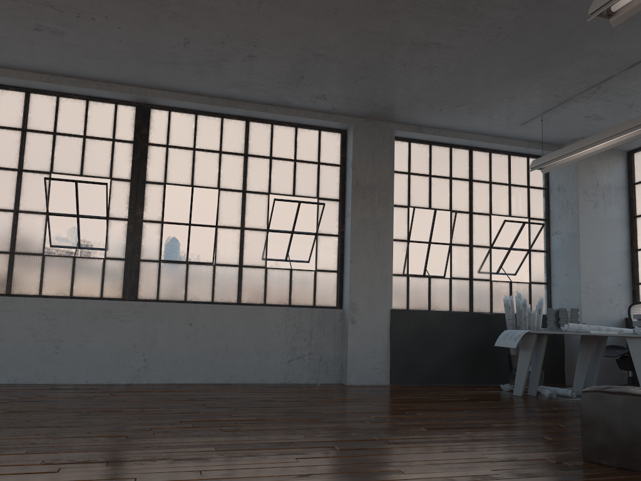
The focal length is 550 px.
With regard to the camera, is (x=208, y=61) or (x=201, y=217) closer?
(x=208, y=61)

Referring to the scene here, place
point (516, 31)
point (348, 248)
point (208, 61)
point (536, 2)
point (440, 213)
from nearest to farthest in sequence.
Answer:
1. point (536, 2)
2. point (516, 31)
3. point (208, 61)
4. point (348, 248)
5. point (440, 213)

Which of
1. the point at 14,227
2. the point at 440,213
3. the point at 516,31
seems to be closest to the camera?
the point at 516,31

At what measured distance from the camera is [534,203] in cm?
782

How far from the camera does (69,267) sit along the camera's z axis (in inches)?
237

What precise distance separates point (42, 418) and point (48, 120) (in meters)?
3.65

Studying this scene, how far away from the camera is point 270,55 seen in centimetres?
536

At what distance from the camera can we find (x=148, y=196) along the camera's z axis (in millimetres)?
6342

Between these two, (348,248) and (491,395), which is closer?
(491,395)

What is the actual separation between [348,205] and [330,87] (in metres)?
1.48

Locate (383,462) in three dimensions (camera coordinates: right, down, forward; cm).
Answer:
(33, 108, 290)

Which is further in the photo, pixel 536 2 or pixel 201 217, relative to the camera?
pixel 201 217

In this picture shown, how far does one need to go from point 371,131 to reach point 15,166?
409 cm

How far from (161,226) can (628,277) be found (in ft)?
19.8

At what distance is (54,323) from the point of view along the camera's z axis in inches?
231

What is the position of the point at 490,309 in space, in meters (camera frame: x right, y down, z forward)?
(2.28, 0.71, 7.44)

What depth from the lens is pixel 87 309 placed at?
5964 millimetres

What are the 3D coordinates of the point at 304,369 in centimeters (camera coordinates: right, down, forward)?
(-19, 134, 656)

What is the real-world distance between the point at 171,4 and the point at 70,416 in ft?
10.8

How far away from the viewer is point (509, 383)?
6546 mm

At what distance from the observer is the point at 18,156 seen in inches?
236

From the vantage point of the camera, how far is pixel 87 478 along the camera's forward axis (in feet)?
8.07

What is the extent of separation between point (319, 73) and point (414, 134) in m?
1.93
